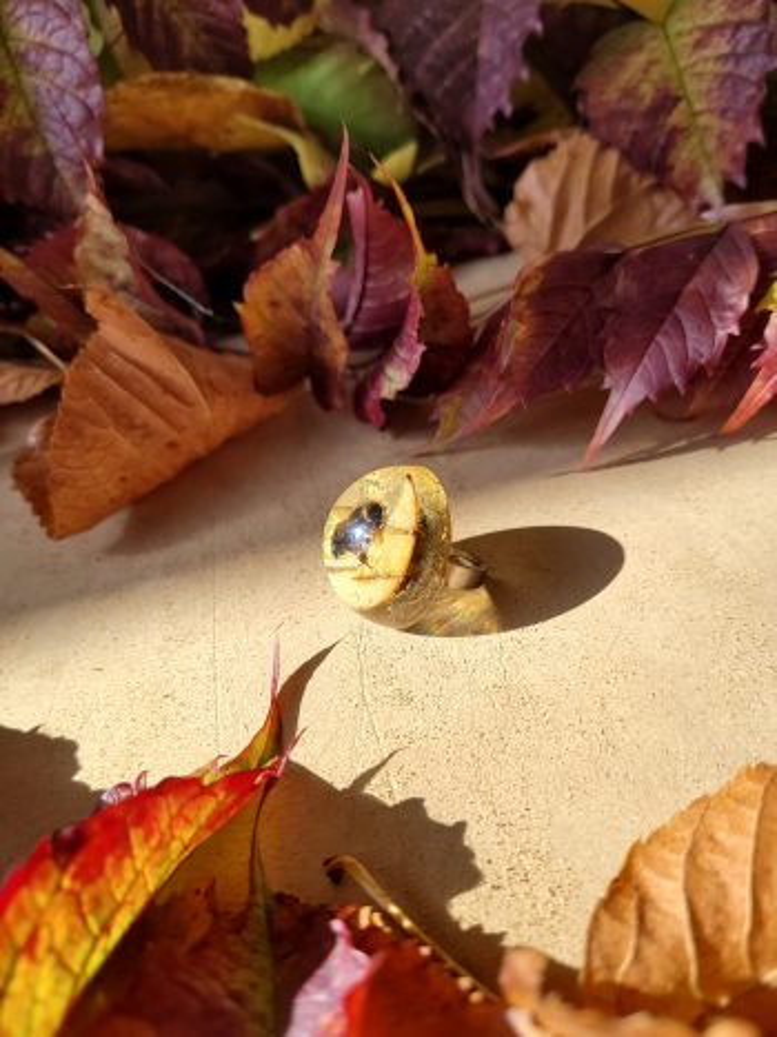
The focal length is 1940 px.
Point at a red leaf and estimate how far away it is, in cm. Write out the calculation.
Pixel: (300, 309)
Endpoints: (287, 387), (345, 141)
Size in the image = sqrt((345 - 287)^2 + (387 - 141)^2) = 253 px
Physical size ≈ 4.9 cm
Distance from the camera = focal length * physical size / size in the image = 1940 * 4.9 / 253 = 37.6 cm
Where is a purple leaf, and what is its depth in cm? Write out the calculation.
Pixel: (671, 318)
Endpoints: (587, 462), (735, 227)
Size in the image = sqrt((735 - 587)^2 + (462 - 227)^2) = 278 px
Physical size ≈ 5.1 cm
Distance from the camera = focal length * physical size / size in the image = 1940 * 5.1 / 278 = 35.6 cm
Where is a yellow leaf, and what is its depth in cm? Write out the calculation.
Pixel: (209, 118)
Endpoints: (107, 101), (329, 156)
Size in the image = sqrt((329 - 107)^2 + (156 - 101)^2) = 229 px
Physical size ≈ 5.0 cm
Distance from the camera = focal length * physical size / size in the image = 1940 * 5.0 / 229 = 42.4 cm
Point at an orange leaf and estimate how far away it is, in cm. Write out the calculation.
Pixel: (132, 418)
Endpoints: (27, 498), (236, 356)
Size in the image = sqrt((236 - 27)^2 + (498 - 356)^2) = 253 px
Physical size ≈ 4.8 cm
Distance from the camera = focal length * physical size / size in the image = 1940 * 4.8 / 253 = 36.8 cm
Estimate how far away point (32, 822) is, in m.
0.32
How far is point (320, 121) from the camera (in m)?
0.45
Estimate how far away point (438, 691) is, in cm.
32.4
